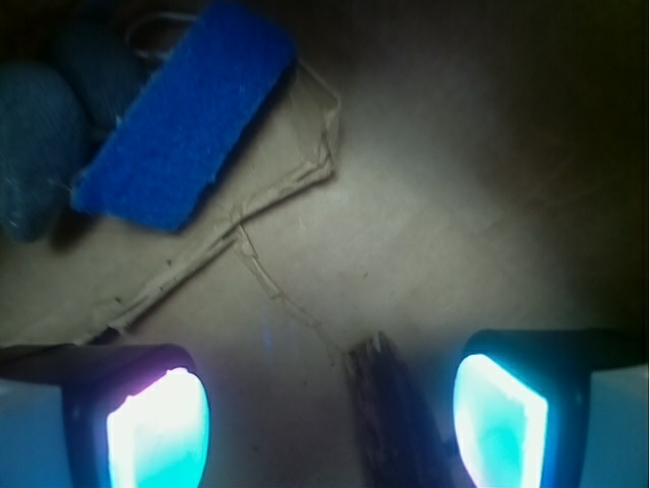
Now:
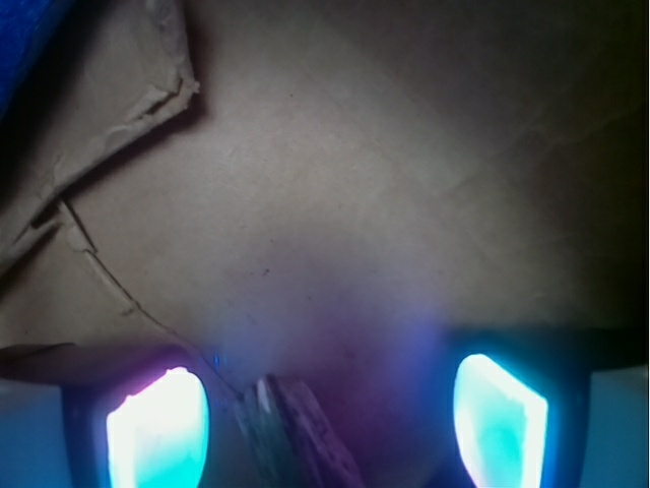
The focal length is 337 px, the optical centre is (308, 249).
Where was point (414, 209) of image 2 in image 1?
[461, 240]
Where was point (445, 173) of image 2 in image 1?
[481, 219]
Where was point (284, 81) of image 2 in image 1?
[383, 159]
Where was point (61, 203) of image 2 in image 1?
[239, 226]
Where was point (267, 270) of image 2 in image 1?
[367, 274]
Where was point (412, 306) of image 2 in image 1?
[458, 301]
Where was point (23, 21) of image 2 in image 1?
[241, 120]
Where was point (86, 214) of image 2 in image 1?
[252, 233]
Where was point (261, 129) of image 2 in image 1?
[367, 187]
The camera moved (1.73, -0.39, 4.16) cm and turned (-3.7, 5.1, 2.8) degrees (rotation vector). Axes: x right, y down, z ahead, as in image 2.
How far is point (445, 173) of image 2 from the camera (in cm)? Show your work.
In image 1: (481, 219)
Lens distortion: small
Without the rotation = (481, 219) rotated by (3.7, -5.1, -2.8) degrees = (444, 191)
Shift in y = 191 - 173 = 18 px
Pixels from centre = 191 - 249 = -58 px
Depth = (focal length · move down - pixels from centre · move ahead) / shift = (337 · (-0.39) - (-58) · 4.16) / 18 = (-131.43 - (-241.28)) / 18 = 109.85 / 18 = 6.1 cm
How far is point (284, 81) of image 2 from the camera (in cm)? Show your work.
In image 1: (383, 159)
Lens distortion: small
Without the rotation = (383, 159) rotated by (3.7, -5.1, -2.8) degrees = (348, 134)
Shift in x = 348 - 284 = 64 px
Pixels from centre = 348 - 308 = 40 px
Depth = (focal length · move right - pixels from centre · move ahead) / shift = (337 · 1.73 - 40 · 4.16) / 64 = (583.01 - 166.4) / 64 = 416.61 / 64 = 6.5 cm
